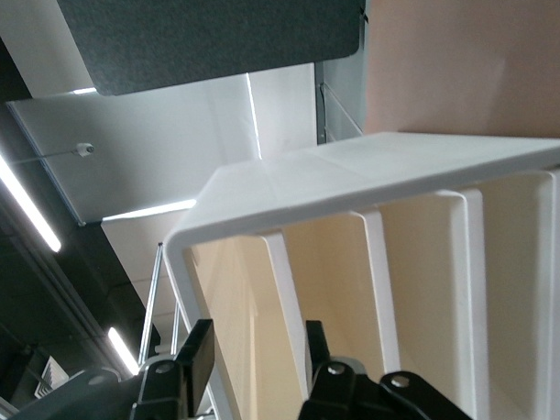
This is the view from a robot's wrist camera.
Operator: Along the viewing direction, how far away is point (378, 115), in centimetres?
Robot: That's 62.6 cm.
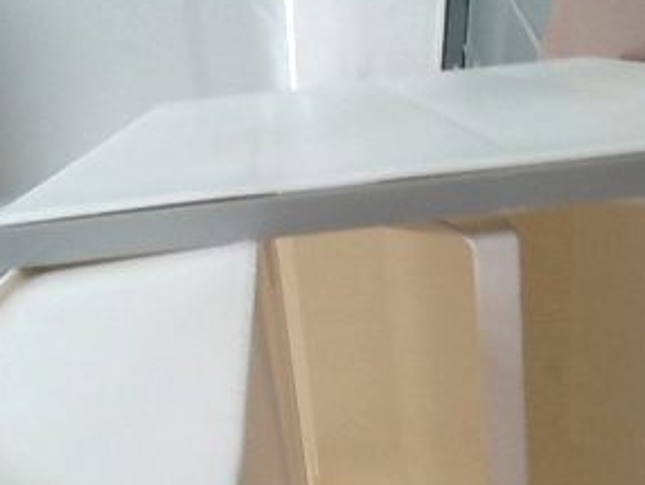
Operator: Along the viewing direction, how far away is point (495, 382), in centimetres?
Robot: That's 23.6 cm.
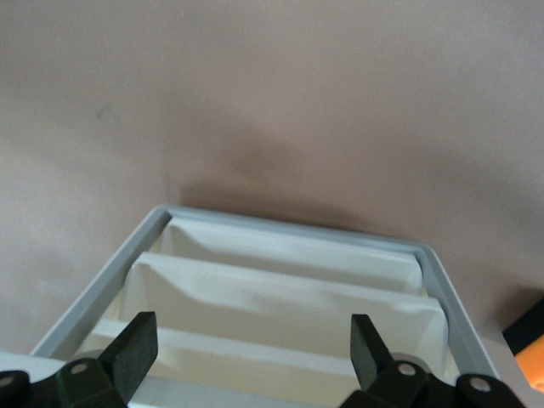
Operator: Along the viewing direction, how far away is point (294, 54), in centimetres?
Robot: That's 26.6 cm.
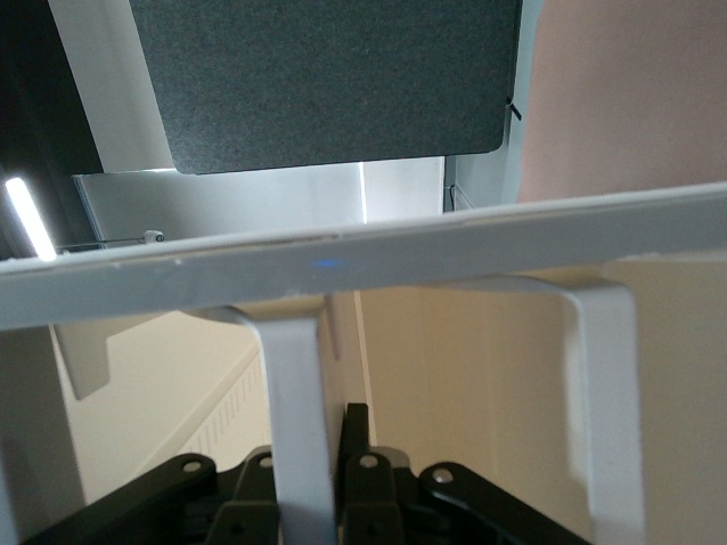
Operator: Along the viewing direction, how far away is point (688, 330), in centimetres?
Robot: That's 16.3 cm.
